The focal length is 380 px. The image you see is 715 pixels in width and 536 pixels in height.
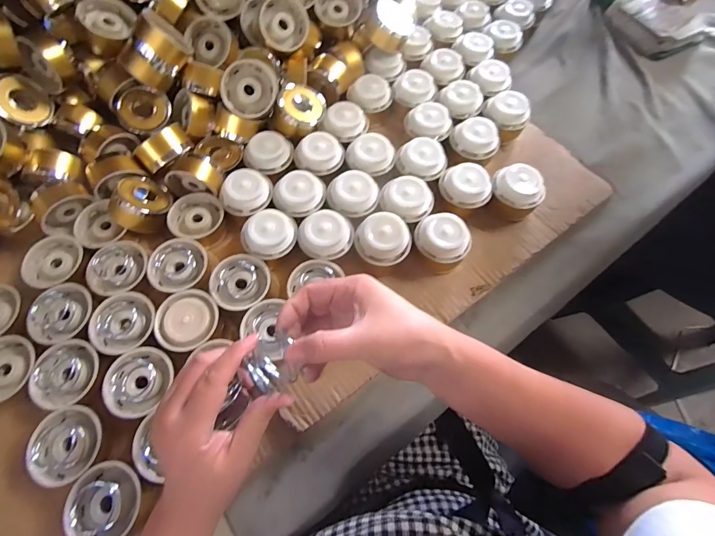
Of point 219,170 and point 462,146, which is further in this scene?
point 462,146

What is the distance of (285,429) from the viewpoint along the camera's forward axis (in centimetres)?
40.7

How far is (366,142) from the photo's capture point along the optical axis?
49.6cm

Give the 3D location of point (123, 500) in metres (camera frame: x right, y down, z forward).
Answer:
(-0.215, 0.212, 0.344)

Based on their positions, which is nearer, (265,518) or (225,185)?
(265,518)

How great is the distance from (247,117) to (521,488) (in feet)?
1.684

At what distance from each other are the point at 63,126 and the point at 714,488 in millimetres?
754

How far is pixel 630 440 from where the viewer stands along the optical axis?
1.015 feet

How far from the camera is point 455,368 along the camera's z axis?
29.6 cm

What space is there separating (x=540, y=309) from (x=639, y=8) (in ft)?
1.945

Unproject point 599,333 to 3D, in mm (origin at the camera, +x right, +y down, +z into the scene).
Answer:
(661, 179, 1109)

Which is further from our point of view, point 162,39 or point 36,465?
point 162,39

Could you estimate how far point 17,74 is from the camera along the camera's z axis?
47.4 cm

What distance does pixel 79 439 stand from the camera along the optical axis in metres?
0.359

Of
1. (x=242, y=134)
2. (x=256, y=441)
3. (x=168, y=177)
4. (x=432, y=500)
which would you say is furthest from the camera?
(x=242, y=134)

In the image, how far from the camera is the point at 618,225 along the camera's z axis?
1.725ft

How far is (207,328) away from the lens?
0.408 metres

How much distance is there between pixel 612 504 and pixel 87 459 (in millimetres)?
458

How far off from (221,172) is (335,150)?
15.1cm

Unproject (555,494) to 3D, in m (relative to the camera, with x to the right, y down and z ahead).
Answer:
(0.167, 0.192, 0.346)

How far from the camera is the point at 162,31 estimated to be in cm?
44.6

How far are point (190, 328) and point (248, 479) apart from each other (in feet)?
0.536

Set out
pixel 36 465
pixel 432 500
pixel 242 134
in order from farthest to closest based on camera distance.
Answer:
pixel 242 134, pixel 432 500, pixel 36 465
